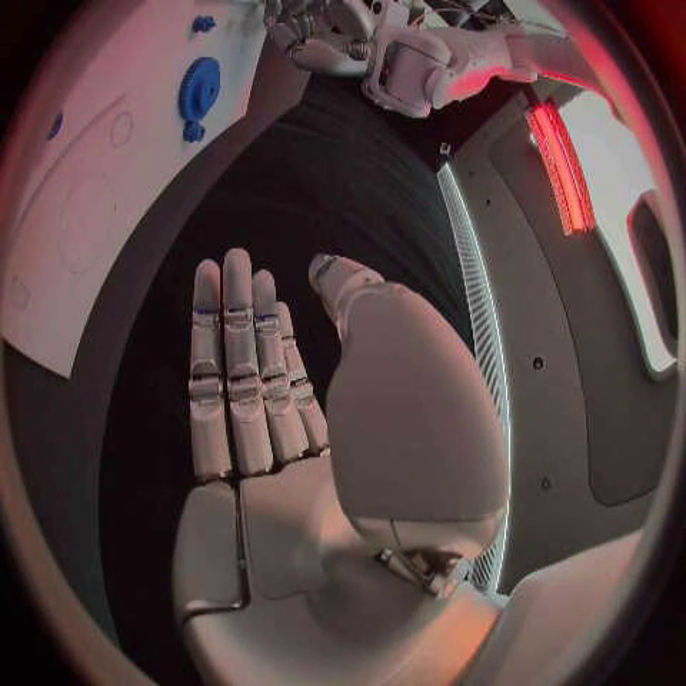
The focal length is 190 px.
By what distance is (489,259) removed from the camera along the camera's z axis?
120.7cm

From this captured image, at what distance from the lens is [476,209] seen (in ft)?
4.595

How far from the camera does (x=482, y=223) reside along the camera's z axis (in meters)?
1.316

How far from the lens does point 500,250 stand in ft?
3.672
